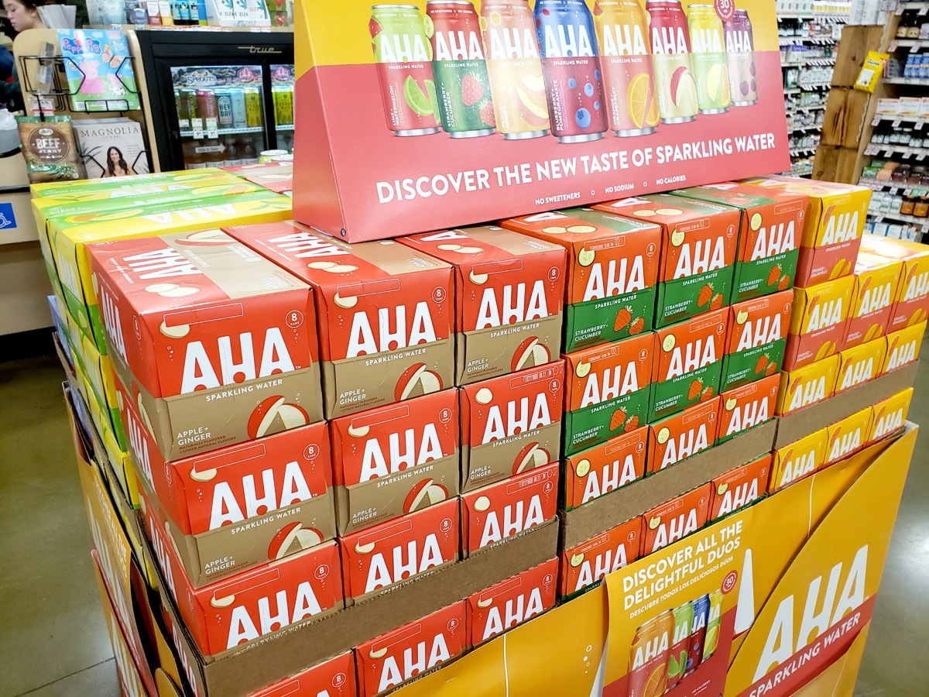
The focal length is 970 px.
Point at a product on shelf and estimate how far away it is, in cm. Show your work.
Position in the image: (208, 339)
Endpoints: (94, 245), (297, 427)
Apparent size = sqrt((297 - 94)^2 + (427 - 245)^2) = 273 px
Actual size ≈ 22.0 cm
Depth = focal length * actual size / apparent size = 970 * 22.0 / 273 = 78.2 cm
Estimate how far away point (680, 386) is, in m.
1.04
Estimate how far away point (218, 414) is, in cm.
77.4
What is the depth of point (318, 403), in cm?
81.7
